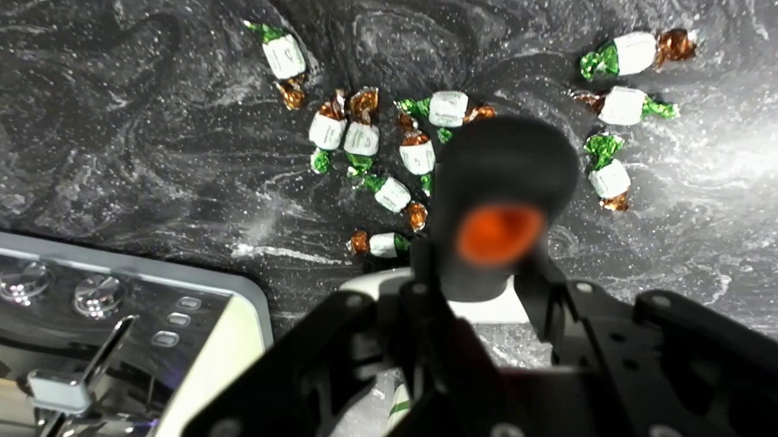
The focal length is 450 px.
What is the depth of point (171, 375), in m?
0.30
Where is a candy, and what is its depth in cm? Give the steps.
Position in the image: (328, 125)
Edge pixels: (310, 124), (342, 135)
Apparent size = √((342 - 310)² + (135 - 124)²) = 34 px
Actual size ≈ 2.1 cm
Distance = focal length × actual size / apparent size = 450 × 2.1 / 34 = 27.8 cm
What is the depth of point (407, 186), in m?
0.32
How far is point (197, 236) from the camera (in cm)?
35.9
